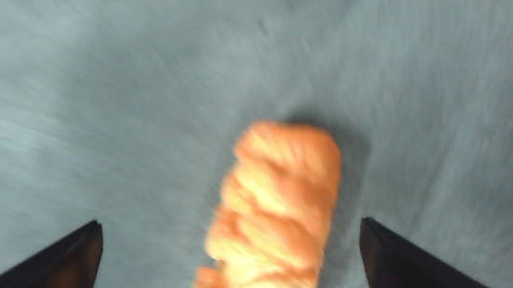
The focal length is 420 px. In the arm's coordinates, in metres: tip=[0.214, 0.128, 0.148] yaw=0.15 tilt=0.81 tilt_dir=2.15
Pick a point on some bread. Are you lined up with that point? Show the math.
Bread: at (273, 232)
Going straight down, the gripper lands at: (301, 252)
Offset right in the picture ~ -0.012 m
Offset up in the picture ~ 0.009 m
Picture right, in the arm's axes = (cos(yaw), sin(yaw)) = (cos(0.15), sin(0.15)) = (0.989, 0.149)
Picture up, in the arm's axes = (-sin(yaw), cos(yaw)) = (-0.149, 0.989)
Move = offset right * picture right + offset up * picture up = -0.012 * (0.989, 0.149) + 0.009 * (-0.149, 0.989) = (-0.013, 0.007) m
Goal = tip + move = (0.214, 0.128) + (-0.013, 0.007) = (0.201, 0.135) m
Distance to move = sqrt((-0.013)**2 + 0.007**2) = 0.015 m
Lined up (within 0.02 m)? 0.015 < 0.02, so yes
